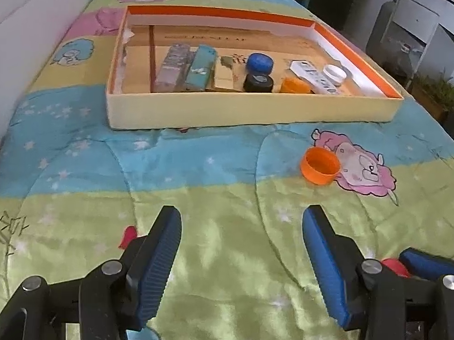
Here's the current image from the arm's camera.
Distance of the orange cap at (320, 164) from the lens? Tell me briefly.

About 222 mm.

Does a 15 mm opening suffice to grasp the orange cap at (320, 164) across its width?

No.

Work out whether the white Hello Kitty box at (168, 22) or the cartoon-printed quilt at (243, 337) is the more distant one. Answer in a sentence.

The white Hello Kitty box is further.

